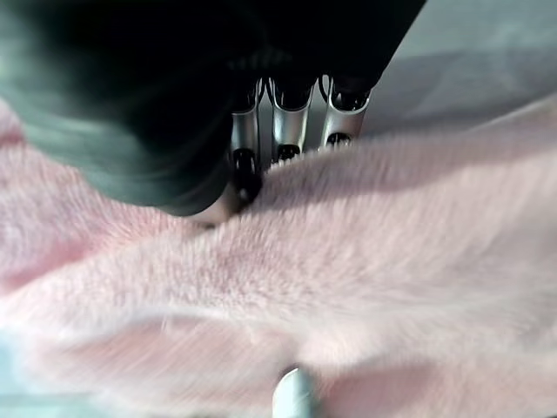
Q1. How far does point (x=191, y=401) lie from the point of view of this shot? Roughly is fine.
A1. around 5 inches

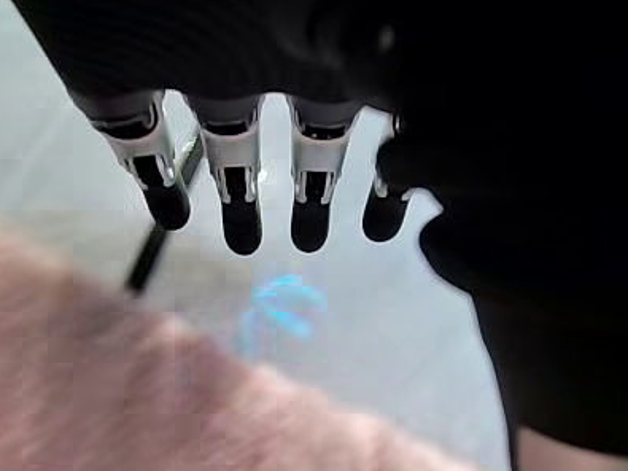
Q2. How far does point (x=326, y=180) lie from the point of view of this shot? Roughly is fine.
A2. around 6 inches

